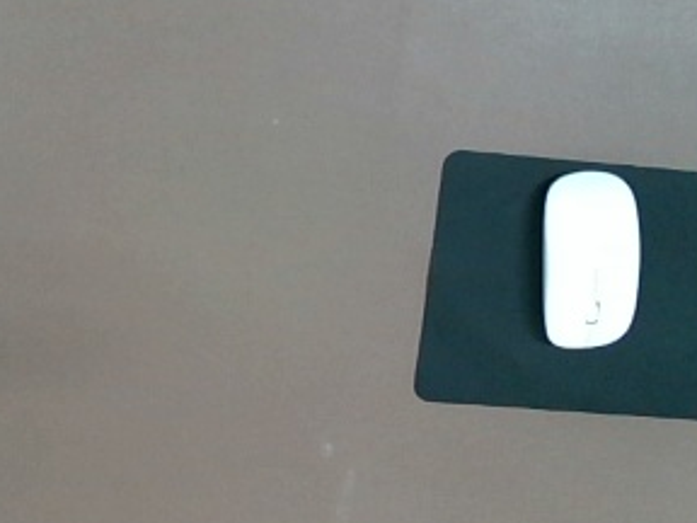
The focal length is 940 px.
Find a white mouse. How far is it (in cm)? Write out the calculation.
Location: (589, 209)
Opposite edges: (591, 173), (591, 347)
Apparent size = 347 - 173 = 174 px
Real size ≈ 10.7 cm
Distance from the camera = focal length × real size / apparent size = 940 × 10.7 / 174 = 57.8 cm
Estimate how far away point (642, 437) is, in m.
0.611
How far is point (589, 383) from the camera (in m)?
0.603
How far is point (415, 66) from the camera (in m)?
0.562
